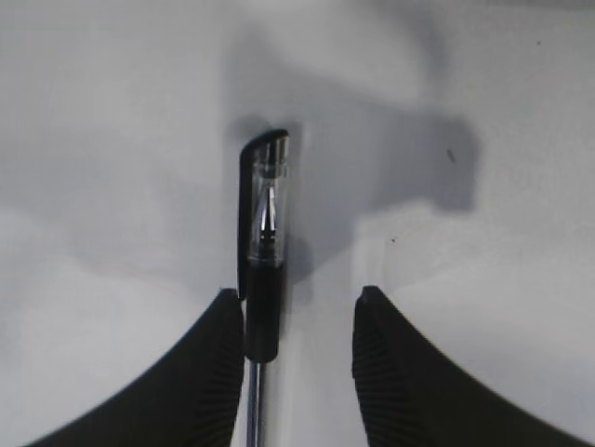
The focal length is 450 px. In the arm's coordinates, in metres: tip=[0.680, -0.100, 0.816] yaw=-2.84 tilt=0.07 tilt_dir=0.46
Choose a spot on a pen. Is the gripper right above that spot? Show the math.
Pen: pixel (265, 242)
Spot straight below the gripper: (297, 269)
Gap right in the image ≈ -0.009 m
Gap up in the image ≈ 0.012 m
Image right, in the arm's axes = (cos(yaw), sin(yaw)) = (cos(-2.84), sin(-2.84)) = (-0.955, -0.297)
Image up, in the arm's axes = (-sin(yaw), cos(yaw)) = (0.297, -0.955)
Move = gap right × image right + gap up × image up = -0.009 × (-0.955, -0.297) + 0.012 × (0.297, -0.955) = (0.012, -0.009) m
Target = tip + move = (0.680, -0.100) + (0.012, -0.009) = (0.692, -0.109) m
Distance to move = √(0.012² + (-0.009)²) = 0.015 m
Lined up (within 0.02 m)? 0.015 < 0.02, so yes
